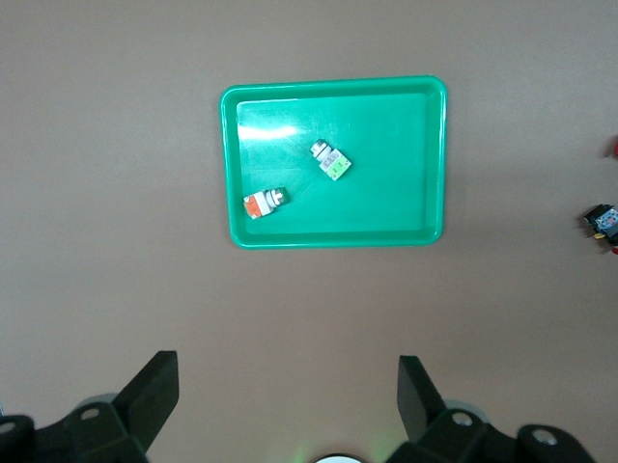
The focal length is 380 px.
Is the green tray small enough across to fit a 20 centimetres opening? Reply YES or NO. Answer: NO.
Report the depth value at the green tray. Report lengths in centimeters. Answer: 57.7 centimetres.
